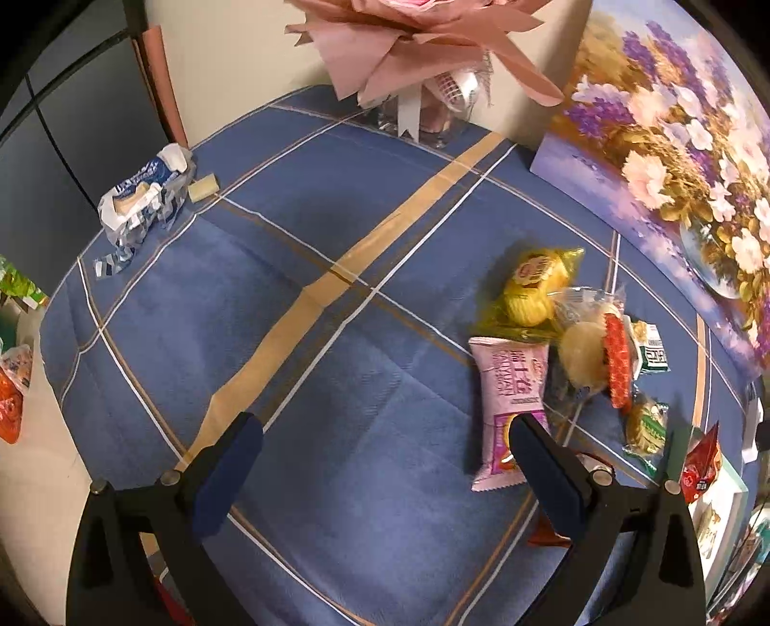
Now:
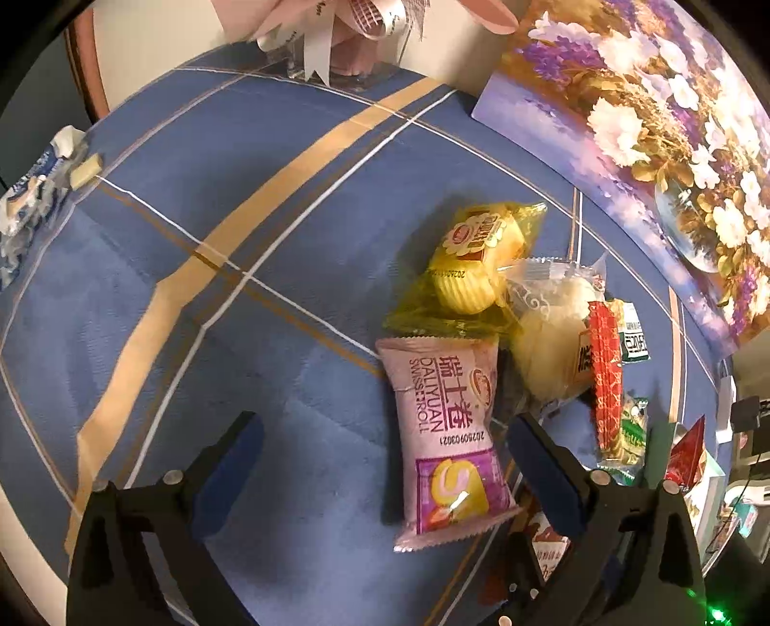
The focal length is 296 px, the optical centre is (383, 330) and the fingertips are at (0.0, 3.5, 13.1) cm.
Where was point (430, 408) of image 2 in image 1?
[505, 380]
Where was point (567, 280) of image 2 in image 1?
[596, 303]
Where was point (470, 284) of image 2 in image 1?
[530, 304]
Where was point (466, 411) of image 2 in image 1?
[527, 383]
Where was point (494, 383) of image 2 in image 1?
[545, 369]
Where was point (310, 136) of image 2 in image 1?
[409, 188]
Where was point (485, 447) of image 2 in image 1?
[540, 408]
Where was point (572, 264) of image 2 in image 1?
[600, 291]
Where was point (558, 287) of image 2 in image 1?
[589, 307]
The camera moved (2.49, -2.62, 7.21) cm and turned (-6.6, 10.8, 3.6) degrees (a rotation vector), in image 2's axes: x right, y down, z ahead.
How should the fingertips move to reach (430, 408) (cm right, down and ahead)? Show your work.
Same point in image 1: (505, 380)
Lens distortion: small
Corrected for the turn = (505, 380) rotated by (6.6, -10.8, -3.6) degrees = (444, 338)
Disparity in y = 338 - 408 = -70 px
Pixels from centre = 338 - 330 = 8 px
Depth = (focal length * move down - pixels from centre * move ahead) / disparity = (296 * (-2.62) - 8 * 7.21) / (-70) = (-775.52 - 57.68) / (-70) = -833.2 / (-70) = 11.9 cm
Right of the camera = (x - centre x) * depth / focal length = (430 - 383) * 11.9 / 296 = 1.9 cm
Down from the camera = (y - centre y) * depth / focal length = (408 - 330) * 11.9 / 296 = 3.1 cm
Offset = (right, down, depth) - fingertips = (1.9, 3.1, 11.9) - (0.0, 3.5, 13.1) = (1.9, -0.4, -1.2) cm
Between the fingers? yes
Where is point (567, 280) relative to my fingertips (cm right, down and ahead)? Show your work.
Same point in image 1: (596, 303)
Lens distortion: too large to triangulate
Depth ~ 13.2 cm
Right of the camera ~ 9.6 cm
Down from the camera ~ -2.6 cm
Offset = (right, down, depth) - fingertips = (9.6, -2.6, 13.2) - (0.0, 3.5, 13.1) = (9.6, -6.1, 0.1) cm
Between the fingers? no
